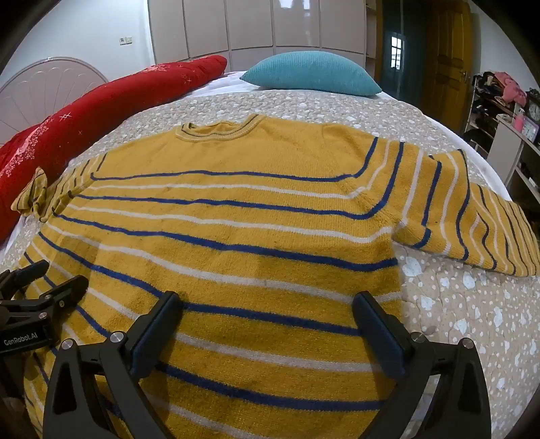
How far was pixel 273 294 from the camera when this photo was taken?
0.112 meters

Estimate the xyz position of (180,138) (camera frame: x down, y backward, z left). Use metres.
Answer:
(-0.140, -0.271, 0.131)

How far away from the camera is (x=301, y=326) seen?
100 millimetres

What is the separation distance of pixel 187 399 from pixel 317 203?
0.157 m

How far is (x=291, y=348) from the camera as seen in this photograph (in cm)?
9.2

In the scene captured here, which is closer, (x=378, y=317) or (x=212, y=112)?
(x=378, y=317)

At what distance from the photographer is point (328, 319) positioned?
0.101 metres

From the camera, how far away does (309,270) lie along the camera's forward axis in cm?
12.0

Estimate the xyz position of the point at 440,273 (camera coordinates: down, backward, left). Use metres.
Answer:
(0.031, -0.109, -0.127)

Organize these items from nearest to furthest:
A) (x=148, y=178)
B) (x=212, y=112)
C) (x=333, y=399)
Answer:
(x=333, y=399)
(x=148, y=178)
(x=212, y=112)

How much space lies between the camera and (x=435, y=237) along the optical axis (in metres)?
0.118

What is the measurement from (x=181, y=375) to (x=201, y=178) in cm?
17.4

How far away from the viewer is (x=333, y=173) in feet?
0.590

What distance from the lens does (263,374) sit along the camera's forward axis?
84 mm

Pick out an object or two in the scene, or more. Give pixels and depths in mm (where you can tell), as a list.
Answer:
- clock (529, 130)
- beige dotted bedspread (456, 304)
- teal pillow (311, 73): 476 mm

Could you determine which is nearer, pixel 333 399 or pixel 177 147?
pixel 333 399

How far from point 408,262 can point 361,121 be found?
283mm

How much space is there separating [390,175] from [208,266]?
0.166m
